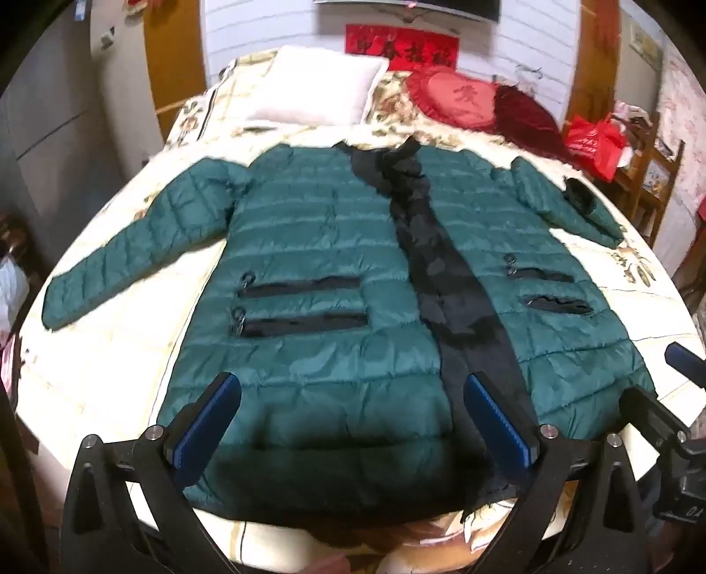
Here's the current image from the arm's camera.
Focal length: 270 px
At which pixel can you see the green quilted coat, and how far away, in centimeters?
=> [317, 265], 24.9 cm
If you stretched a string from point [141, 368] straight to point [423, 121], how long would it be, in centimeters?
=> 110.5
